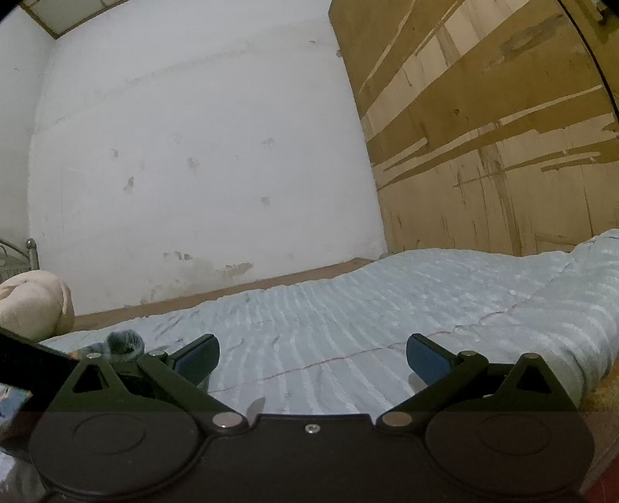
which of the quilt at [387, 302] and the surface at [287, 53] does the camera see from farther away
the surface at [287, 53]
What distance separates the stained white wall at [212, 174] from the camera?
5 ft
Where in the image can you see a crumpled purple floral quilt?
not in frame
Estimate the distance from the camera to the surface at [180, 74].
4 ft
